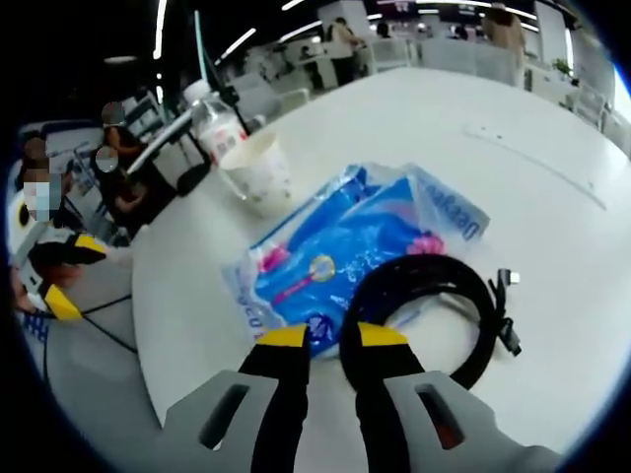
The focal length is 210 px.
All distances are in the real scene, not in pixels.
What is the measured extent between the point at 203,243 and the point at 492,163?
1.286 ft

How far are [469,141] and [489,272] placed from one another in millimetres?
209

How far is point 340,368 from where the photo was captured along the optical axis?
0.391 ft

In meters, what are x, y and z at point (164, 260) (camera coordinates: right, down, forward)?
(-0.256, 0.046, 0.260)

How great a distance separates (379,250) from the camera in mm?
145

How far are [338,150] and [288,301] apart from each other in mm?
233

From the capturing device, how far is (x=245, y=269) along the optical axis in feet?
0.548

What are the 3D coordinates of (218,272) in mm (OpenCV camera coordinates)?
(-117, 45, 207)

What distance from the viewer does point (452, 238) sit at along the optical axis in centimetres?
14.0

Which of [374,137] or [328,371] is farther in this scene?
[374,137]

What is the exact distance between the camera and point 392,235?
5.72 inches

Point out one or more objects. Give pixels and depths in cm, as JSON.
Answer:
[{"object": "cup", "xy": [257, 173], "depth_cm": 18.1}, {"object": "coil", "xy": [434, 305], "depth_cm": 12.6}, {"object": "packet", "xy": [345, 261], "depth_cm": 14.4}]

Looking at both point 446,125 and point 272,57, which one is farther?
point 272,57

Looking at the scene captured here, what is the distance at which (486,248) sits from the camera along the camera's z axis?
0.443 feet

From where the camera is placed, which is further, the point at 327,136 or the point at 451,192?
the point at 327,136

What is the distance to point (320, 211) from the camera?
0.169 meters

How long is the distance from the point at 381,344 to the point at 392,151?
0.797ft

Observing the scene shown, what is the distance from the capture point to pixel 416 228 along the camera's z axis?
0.465 feet
